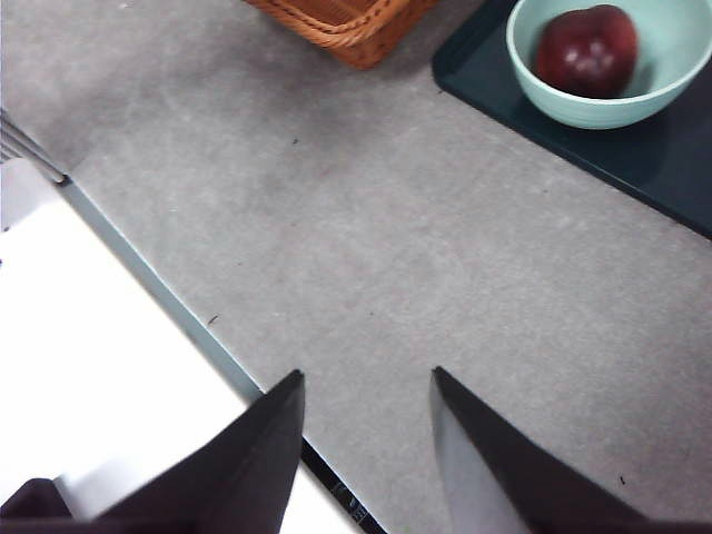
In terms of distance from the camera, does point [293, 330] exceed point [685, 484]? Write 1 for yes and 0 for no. 1
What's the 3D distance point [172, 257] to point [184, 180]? Approximately 2.8 in.
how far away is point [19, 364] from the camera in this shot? Maybe 14.8 in.
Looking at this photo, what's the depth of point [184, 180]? 16.4 in from the camera.
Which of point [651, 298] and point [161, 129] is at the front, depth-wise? The nearer one is point [651, 298].
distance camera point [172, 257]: About 15.3 in.
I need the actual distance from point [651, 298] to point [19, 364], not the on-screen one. Around 17.2 in.
